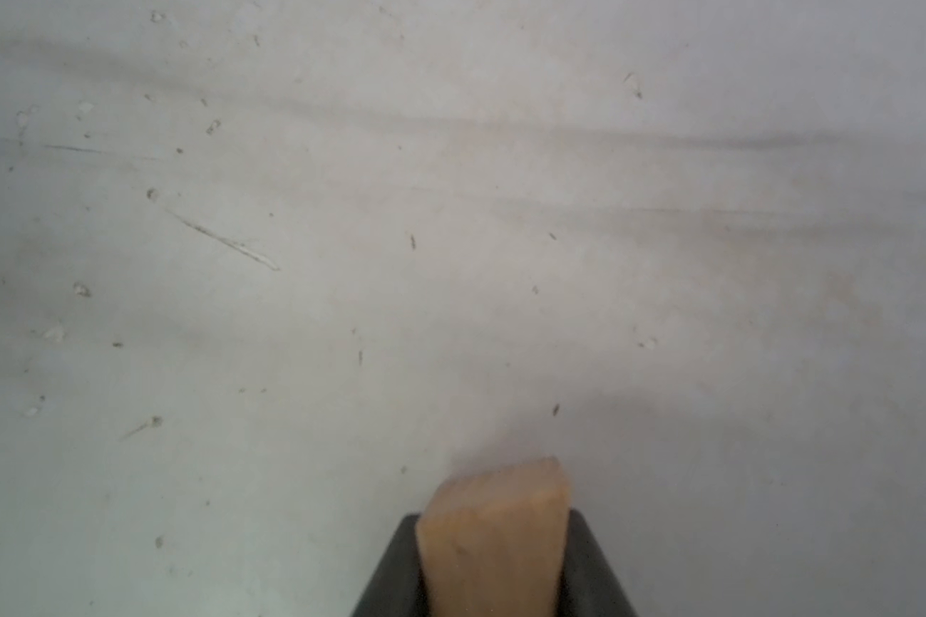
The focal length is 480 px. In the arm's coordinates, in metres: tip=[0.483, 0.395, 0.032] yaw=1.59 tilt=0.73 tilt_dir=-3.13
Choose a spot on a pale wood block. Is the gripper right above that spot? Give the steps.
Pale wood block: at (492, 523)
Where the gripper would land: (490, 542)
Error right in the picture ≈ 0.000 m
Error up in the picture ≈ 0.006 m
Picture right, in the arm's axes = (cos(yaw), sin(yaw)) = (cos(1.59), sin(1.59)) = (-0.019, 1.000)
Picture up, in the arm's axes = (-sin(yaw), cos(yaw)) = (-1.000, -0.019)
Move = error right × picture right + error up × picture up = 0.000 × (-0.019, 1.000) + 0.006 × (-1.000, -0.019) = (-0.006, 0.000) m
Goal = tip + move = (0.483, 0.395) + (-0.006, 0.000) = (0.477, 0.395) m
Length of the move = √((-0.006)² + 0.000²) = 0.006 m
Lined up (within 0.02 m)? 0.006 < 0.02, so yes
